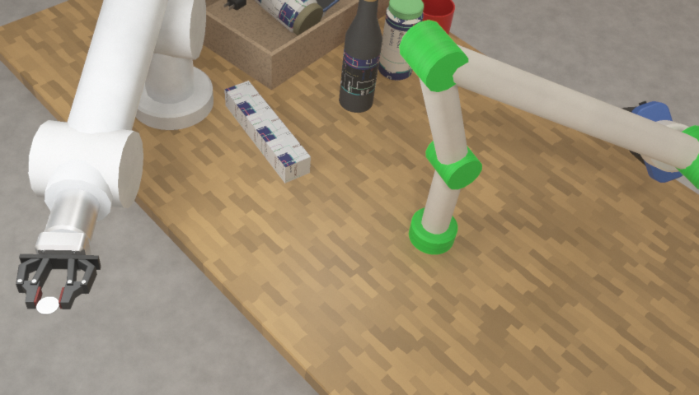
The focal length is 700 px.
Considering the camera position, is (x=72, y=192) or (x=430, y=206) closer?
(x=72, y=192)

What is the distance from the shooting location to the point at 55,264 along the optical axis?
80.7 cm

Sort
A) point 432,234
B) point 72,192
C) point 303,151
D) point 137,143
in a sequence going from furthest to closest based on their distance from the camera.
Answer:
point 303,151, point 432,234, point 137,143, point 72,192

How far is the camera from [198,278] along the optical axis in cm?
201.7

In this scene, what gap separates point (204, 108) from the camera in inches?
45.20

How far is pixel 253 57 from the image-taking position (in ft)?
3.955

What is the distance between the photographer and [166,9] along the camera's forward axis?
39.55 inches

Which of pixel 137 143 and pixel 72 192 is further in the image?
pixel 137 143

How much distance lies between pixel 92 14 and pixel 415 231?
76.4 centimetres

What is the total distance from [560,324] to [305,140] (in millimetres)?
490

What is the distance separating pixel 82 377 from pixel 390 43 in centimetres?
120.0

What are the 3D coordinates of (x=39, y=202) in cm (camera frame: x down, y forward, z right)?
(1.4, 214.3, -94.7)

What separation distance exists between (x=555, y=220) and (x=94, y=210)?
0.675m

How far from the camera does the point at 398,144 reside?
1.168 metres

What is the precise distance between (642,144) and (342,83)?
532 mm

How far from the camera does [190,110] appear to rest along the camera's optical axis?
3.700 feet

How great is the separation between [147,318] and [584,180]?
126.5 centimetres

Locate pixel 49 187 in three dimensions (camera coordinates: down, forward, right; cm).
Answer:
(-1.3, 85.7, -36.6)

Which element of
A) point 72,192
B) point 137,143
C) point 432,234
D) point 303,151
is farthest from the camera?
point 303,151

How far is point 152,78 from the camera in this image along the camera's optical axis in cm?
109.6

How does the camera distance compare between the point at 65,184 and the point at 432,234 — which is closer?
the point at 65,184

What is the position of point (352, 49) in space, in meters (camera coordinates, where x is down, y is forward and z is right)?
(-0.234, 1.113, 0.005)

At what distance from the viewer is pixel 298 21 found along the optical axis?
1.256m
